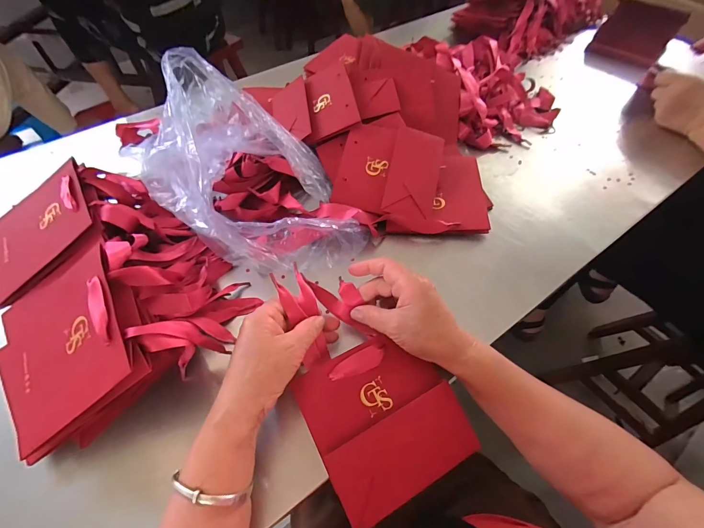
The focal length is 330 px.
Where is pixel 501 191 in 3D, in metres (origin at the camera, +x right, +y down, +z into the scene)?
(0.230, -0.112, 0.503)

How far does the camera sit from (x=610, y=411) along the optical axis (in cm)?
90.8

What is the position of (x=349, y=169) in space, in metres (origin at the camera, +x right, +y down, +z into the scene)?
(-0.004, -0.135, 0.467)

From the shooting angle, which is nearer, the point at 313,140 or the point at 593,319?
the point at 313,140

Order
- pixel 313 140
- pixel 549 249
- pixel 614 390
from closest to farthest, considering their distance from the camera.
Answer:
pixel 549 249 < pixel 313 140 < pixel 614 390

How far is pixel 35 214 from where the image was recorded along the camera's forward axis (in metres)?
0.400

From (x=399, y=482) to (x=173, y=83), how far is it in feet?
1.633

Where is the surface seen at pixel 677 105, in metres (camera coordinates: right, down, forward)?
(0.542, -0.264, 0.544)

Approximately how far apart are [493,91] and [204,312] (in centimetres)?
62.0

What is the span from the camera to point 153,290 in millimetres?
342

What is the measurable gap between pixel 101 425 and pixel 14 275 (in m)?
0.216

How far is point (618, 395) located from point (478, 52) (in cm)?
93.6

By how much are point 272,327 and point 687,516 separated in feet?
1.119

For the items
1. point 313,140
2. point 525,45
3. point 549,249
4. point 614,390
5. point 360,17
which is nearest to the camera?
point 549,249

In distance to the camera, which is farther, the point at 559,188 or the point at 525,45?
the point at 525,45

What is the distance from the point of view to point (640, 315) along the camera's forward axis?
1.035 m

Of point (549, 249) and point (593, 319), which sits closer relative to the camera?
point (549, 249)

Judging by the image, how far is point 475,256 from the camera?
1.467ft

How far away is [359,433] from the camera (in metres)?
0.310

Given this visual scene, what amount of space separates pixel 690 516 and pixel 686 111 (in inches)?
23.61

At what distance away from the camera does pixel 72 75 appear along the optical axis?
5.691ft

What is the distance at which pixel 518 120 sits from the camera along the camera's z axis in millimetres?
592

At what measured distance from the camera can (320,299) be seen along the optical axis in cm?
35.9
